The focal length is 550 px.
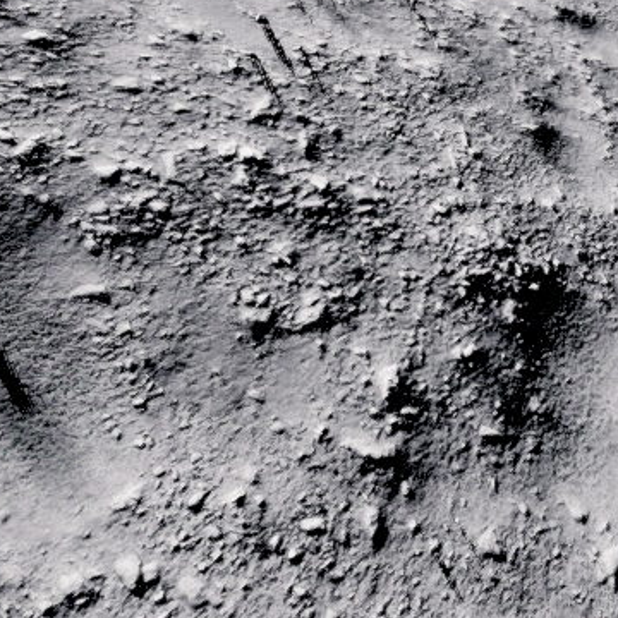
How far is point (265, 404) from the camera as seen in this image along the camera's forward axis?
5.45 feet

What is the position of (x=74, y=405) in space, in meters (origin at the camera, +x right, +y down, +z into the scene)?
(-0.62, 0.26, 1.48)

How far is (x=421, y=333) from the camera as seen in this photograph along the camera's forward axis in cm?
201

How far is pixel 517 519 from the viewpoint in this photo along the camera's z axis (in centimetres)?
174

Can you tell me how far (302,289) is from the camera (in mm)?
1936

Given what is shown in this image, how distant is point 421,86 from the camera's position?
2973 mm

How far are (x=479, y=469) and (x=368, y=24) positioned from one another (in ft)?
8.43

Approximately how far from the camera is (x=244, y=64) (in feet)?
8.19

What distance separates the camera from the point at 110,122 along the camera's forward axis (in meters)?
2.04

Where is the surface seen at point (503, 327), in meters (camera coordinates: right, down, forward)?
(0.79, 0.07, 2.17)

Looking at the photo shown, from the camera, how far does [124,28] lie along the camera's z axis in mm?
2337

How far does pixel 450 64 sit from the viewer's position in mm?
3258

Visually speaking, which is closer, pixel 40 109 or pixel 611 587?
pixel 611 587

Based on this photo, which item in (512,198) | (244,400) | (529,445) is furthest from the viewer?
(512,198)

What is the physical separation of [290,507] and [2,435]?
0.76m

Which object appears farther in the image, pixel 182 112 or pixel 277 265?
pixel 182 112

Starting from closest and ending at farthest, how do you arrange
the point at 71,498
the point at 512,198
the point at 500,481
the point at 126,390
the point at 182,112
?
the point at 71,498 < the point at 126,390 < the point at 500,481 < the point at 182,112 < the point at 512,198

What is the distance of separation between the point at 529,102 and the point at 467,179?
116cm

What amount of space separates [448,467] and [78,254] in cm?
135

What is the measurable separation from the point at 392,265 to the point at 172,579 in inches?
52.3

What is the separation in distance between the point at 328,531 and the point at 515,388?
94cm

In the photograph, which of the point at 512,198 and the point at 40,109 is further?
the point at 512,198

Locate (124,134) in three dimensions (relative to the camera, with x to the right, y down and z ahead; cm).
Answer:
(-66, -63, 203)
